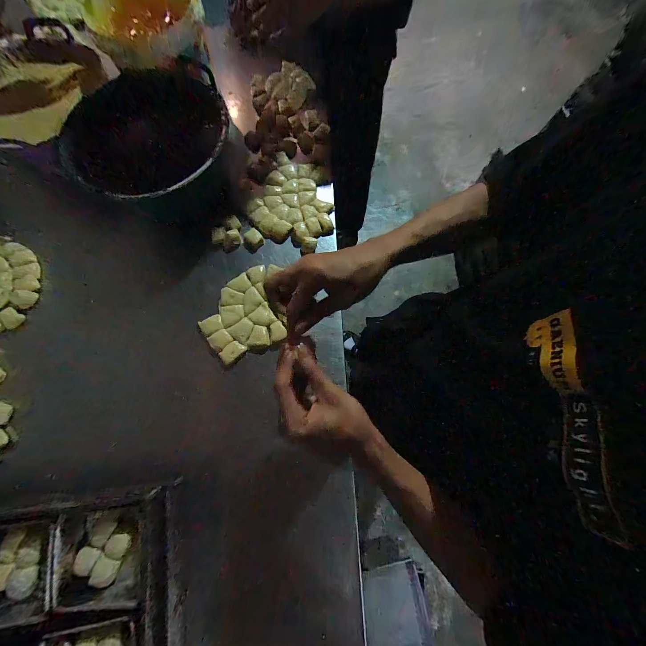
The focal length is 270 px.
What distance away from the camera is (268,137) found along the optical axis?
0.627 metres

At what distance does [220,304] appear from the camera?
536 mm

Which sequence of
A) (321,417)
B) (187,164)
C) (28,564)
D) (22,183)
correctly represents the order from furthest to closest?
1. (187,164)
2. (22,183)
3. (28,564)
4. (321,417)

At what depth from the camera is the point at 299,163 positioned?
2.075 feet

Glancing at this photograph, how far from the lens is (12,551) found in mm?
373

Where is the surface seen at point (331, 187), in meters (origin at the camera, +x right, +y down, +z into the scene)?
(0.018, -0.294, 0.592)

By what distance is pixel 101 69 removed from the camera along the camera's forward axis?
0.541m

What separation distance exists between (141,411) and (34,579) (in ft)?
0.782

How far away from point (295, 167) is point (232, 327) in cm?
38.9

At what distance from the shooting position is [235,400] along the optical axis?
1.899ft

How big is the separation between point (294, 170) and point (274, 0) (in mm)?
363

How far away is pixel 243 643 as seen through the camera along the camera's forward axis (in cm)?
42.2

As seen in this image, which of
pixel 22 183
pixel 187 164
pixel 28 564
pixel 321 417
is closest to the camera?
pixel 321 417

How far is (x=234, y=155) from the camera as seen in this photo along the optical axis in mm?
604

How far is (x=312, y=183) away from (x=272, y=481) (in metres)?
0.628

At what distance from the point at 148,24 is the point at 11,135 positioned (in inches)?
13.09

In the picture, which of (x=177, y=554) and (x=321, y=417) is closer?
(x=321, y=417)

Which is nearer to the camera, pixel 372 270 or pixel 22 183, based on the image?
pixel 372 270

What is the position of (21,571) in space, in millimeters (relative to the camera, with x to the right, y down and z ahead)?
(-409, 337, 371)

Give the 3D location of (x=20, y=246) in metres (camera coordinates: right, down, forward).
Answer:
(-0.602, -0.152, 0.545)

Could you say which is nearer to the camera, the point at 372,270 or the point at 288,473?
the point at 372,270

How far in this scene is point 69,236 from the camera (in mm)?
518

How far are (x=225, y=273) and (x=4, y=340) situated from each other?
0.411 meters
